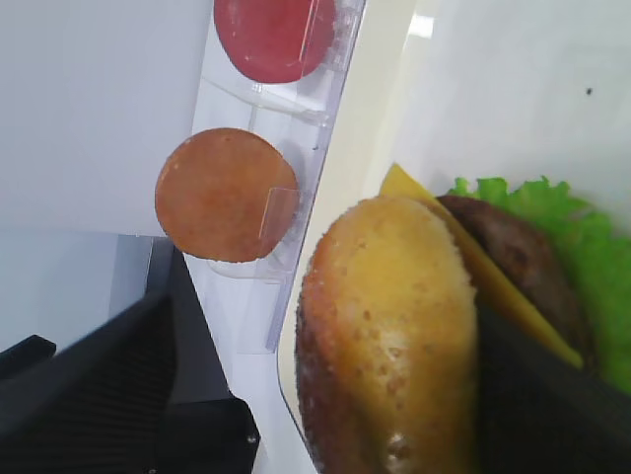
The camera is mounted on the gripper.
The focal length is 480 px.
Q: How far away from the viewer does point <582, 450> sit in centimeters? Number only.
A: 6.5
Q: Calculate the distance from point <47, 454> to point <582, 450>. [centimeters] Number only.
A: 7.3
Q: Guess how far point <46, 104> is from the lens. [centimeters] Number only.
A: 67.4
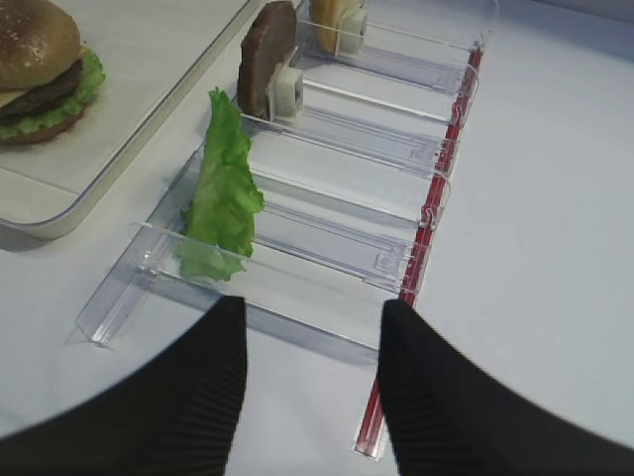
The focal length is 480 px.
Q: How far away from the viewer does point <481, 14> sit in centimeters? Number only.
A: 52.6
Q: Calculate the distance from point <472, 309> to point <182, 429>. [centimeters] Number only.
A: 27.8
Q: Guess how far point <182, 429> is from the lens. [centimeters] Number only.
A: 6.9
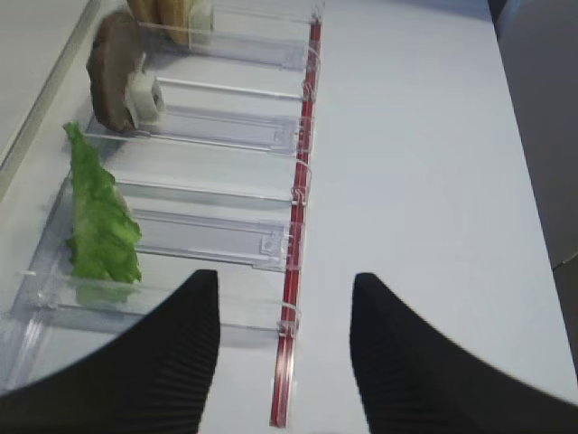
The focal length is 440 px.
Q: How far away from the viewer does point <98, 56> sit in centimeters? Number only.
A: 30.6
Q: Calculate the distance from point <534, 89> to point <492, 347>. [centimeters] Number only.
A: 40.2
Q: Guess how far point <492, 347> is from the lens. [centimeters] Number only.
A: 31.5
